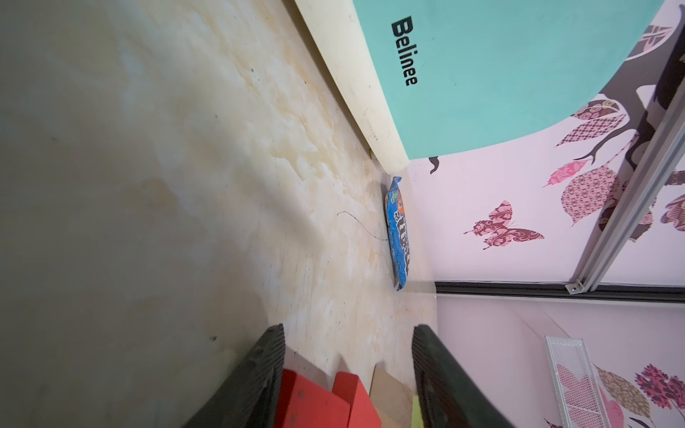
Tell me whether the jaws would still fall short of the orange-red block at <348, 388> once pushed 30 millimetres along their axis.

no

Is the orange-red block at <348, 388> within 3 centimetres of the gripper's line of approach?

no

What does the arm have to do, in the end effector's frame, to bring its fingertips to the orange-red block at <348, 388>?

right 2 millimetres, down 65 millimetres, forward 18 millimetres

